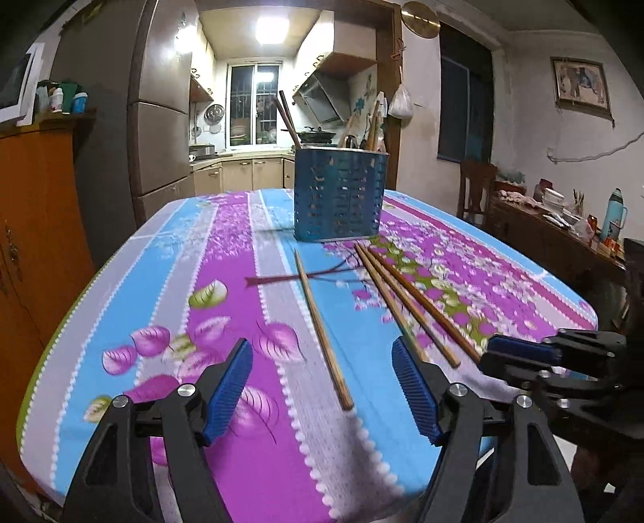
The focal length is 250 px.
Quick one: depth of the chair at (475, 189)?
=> 174.5 cm
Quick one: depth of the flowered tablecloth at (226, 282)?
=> 26.8 cm
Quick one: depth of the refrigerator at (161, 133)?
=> 72.6 cm
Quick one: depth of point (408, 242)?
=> 39.9 cm
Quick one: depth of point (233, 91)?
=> 269.9 cm
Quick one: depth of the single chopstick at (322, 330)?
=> 20.5 cm
